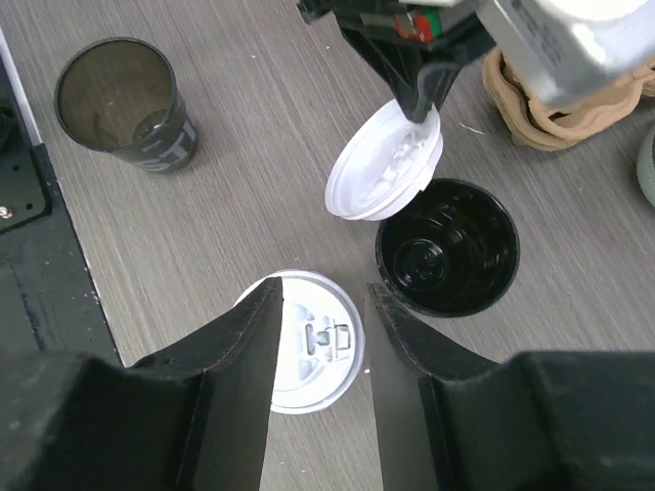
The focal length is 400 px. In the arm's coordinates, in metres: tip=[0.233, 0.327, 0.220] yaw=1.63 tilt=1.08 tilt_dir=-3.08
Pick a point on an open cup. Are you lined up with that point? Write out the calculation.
Open cup: pixel (447, 249)
Spot straight below the gripper: (326, 308)
Error right in the image ≈ 0.098 m
Error up in the image ≈ 0.052 m
Image right, in the arm's axes = (cos(yaw), sin(yaw)) = (cos(1.63), sin(1.63)) = (-0.059, 0.998)
Image up, in the arm's axes = (-sin(yaw), cos(yaw)) = (-0.998, -0.059)
Move = error right * image right + error up * image up = 0.098 * (-0.059, 0.998) + 0.052 * (-0.998, -0.059) = (-0.058, 0.095) m
New position = tip + move = (0.233, 0.327) + (-0.058, 0.095) = (0.175, 0.422) m
Distance to move = sqrt((-0.058)^2 + 0.095^2) = 0.111 m
Lined up (within 0.02 m)? 0.111 >= 0.02, so no
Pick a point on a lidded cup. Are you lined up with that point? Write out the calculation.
Lidded cup: pixel (299, 343)
Spot straight below the gripper: (326, 308)
Error right in the image ≈ -0.016 m
Error up in the image ≈ -0.022 m
Image right, in the arm's axes = (cos(yaw), sin(yaw)) = (cos(1.63), sin(1.63)) = (-0.059, 0.998)
Image up, in the arm's axes = (-sin(yaw), cos(yaw)) = (-0.998, -0.059)
Move = error right * image right + error up * image up = -0.016 * (-0.059, 0.998) + (-0.022) * (-0.998, -0.059) = (0.023, -0.015) m
New position = tip + move = (0.233, 0.327) + (0.023, -0.015) = (0.256, 0.312) m
Distance to move = sqrt(0.023^2 + (-0.015)^2) = 0.027 m
Lined up (within 0.02 m)? 0.027 >= 0.02, so no
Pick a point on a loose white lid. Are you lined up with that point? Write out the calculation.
Loose white lid: pixel (388, 165)
Spot straight below the gripper: (326, 308)
Error right in the image ≈ 0.039 m
Error up in the image ≈ 0.089 m
Image right, in the arm's axes = (cos(yaw), sin(yaw)) = (cos(1.63), sin(1.63)) = (-0.059, 0.998)
Image up, in the arm's axes = (-sin(yaw), cos(yaw)) = (-0.998, -0.059)
Move = error right * image right + error up * image up = 0.039 * (-0.059, 0.998) + 0.089 * (-0.998, -0.059) = (-0.091, 0.034) m
New position = tip + move = (0.233, 0.327) + (-0.091, 0.034) = (0.142, 0.361) m
Distance to move = sqrt((-0.091)^2 + 0.034^2) = 0.097 m
Lined up (within 0.02 m)? 0.097 >= 0.02, so no
